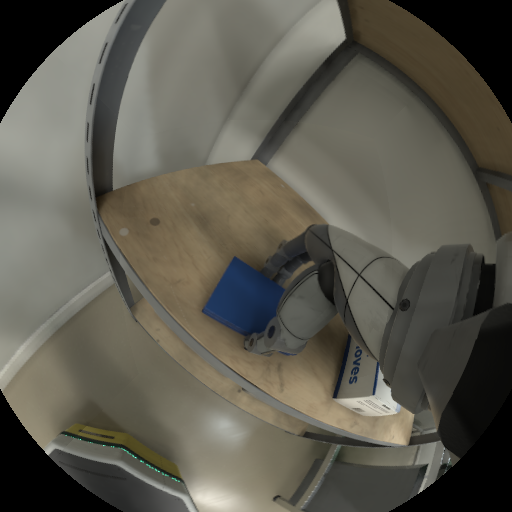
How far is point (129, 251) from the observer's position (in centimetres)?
14.7

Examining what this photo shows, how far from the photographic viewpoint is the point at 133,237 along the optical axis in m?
0.157

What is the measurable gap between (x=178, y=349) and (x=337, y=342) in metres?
0.529

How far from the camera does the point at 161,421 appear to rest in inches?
14.54

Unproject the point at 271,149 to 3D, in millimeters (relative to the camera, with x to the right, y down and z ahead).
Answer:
(44, -304, 430)

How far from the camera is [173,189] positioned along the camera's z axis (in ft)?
0.741

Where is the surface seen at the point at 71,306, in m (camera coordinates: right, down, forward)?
(-0.688, 0.188, 0.362)

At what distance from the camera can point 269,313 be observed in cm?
17.6

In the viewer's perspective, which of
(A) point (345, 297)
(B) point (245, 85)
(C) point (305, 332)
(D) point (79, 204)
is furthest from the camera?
(B) point (245, 85)

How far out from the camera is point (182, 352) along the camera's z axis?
51.2 cm

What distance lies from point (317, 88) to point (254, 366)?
57.3 cm

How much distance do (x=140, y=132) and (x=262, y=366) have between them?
485mm

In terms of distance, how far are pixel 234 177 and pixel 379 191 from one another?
1.193 ft

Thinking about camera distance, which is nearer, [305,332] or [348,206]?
[305,332]

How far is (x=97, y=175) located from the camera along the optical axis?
130 millimetres

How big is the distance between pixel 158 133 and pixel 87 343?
762 mm

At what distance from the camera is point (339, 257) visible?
77 millimetres

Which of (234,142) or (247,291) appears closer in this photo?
(247,291)

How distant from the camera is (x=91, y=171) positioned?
0.098 meters

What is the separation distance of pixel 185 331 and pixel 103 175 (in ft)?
0.686

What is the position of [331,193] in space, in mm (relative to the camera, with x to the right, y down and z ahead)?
(205, -170, 421)

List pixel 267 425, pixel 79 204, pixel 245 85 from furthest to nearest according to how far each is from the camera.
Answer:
pixel 267 425 → pixel 245 85 → pixel 79 204
